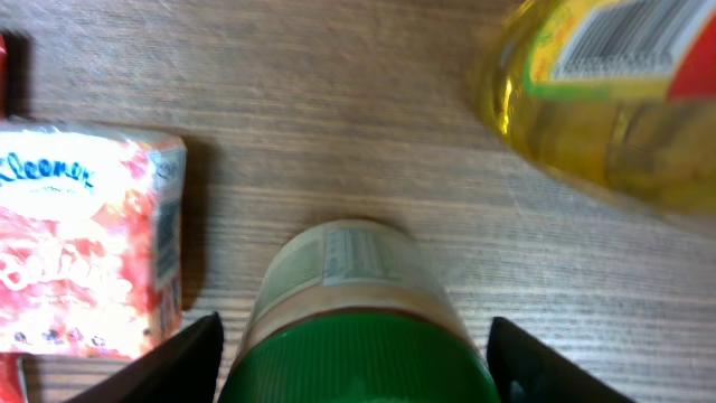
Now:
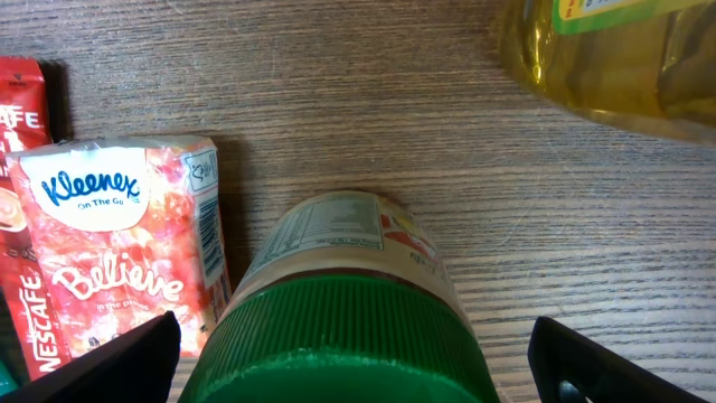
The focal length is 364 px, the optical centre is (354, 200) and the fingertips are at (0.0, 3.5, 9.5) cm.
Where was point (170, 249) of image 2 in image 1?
[123, 246]
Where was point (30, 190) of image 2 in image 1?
out of view
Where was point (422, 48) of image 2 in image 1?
[402, 82]
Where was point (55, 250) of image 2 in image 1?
out of view
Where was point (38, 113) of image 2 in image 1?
out of view
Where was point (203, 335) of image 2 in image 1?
[146, 339]
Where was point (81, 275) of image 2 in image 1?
[16, 264]
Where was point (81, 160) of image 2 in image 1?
[35, 143]
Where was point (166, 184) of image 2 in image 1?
[127, 179]
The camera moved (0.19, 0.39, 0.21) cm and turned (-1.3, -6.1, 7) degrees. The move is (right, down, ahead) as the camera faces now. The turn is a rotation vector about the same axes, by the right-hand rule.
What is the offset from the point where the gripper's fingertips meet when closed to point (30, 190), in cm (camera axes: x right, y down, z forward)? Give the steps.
Match in image 1: out of view, so can't triangulate
Estimated depth ≈ 10.7 cm
Right of the camera = (x - centre x) × depth / focal length = (30 - 354) × 10.7 / 364 = -9.5 cm
Down from the camera = (y - centre y) × depth / focal length = (190 - 200) × 10.7 / 364 = -0.3 cm
Offset = (right, down, depth) - fingertips = (-9.5, -0.3, 10.7) - (0.0, 3.5, 9.5) = (-9.5, -3.8, 1.2) cm
Between the fingers? no
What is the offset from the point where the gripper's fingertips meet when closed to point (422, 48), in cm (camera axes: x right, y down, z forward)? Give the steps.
Match in image 1: (402, 82)
Lens distortion: small
With the camera's turn undone = (402, 82) rotated by (1.3, 6.1, -7) degrees = (427, 63)
Shift in y = 63 - 48 = 15 px
Pixels from centre = 63 - 200 = -137 px
Depth = (focal length × move down - pixels from centre × move ahead) / shift = (364 × 0.39 - (-137) × 0.21) / 15 = (141.96 - (-28.77)) / 15 = 170.73 / 15 = 11.4 cm
Right of the camera = (x - centre x) × depth / focal length = (422 - 354) × 11.4 / 364 = 2.1 cm
Down from the camera = (y - centre y) × depth / focal length = (48 - 200) × 11.4 / 364 = -4.8 cm
Offset = (right, down, depth) - fingertips = (2.1, -4.8, 11.4) - (0.0, 3.5, 9.5) = (2.1, -8.3, 1.9) cm
Between the fingers? no
